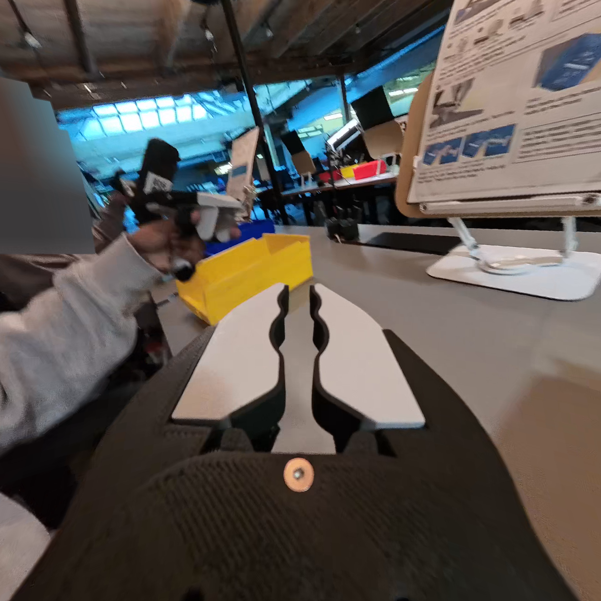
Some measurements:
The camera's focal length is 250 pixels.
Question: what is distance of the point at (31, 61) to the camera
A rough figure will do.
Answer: about 393 cm

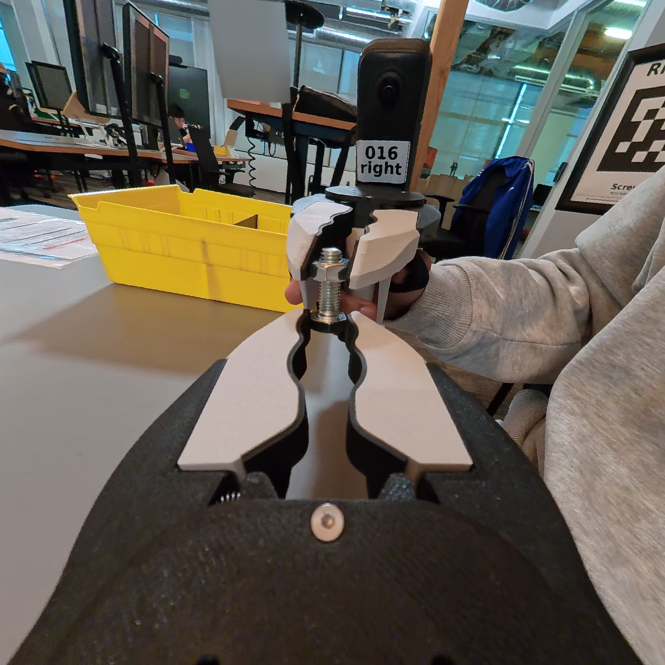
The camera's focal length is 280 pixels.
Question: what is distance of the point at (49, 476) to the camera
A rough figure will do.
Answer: about 16 cm

